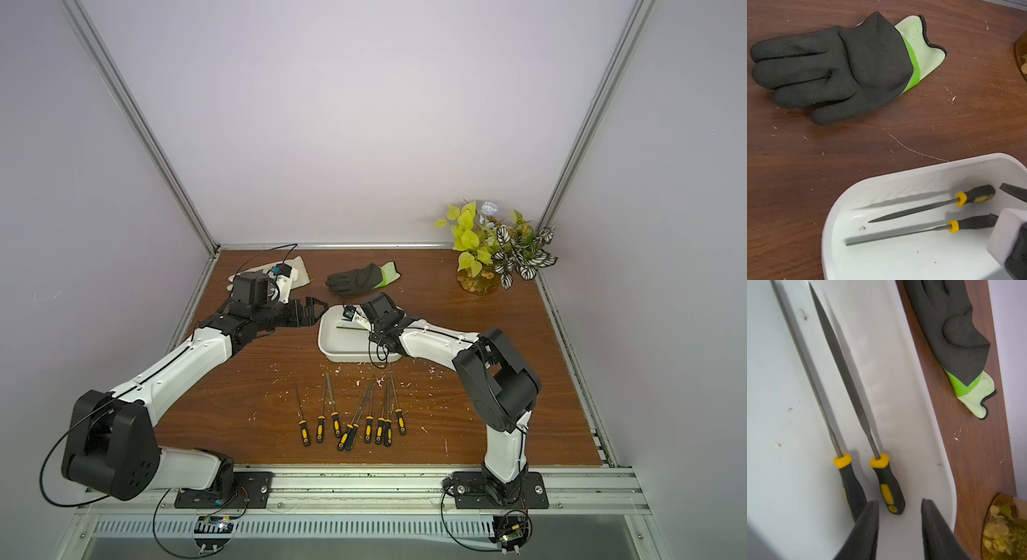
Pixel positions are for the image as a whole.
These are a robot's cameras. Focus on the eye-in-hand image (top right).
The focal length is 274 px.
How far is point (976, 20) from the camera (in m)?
0.489
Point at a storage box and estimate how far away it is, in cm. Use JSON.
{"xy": [830, 268], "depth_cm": 18.0}
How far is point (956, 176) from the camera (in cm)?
28.6
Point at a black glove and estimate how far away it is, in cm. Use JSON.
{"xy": [838, 69], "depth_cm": 29.4}
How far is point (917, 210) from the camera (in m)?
0.294
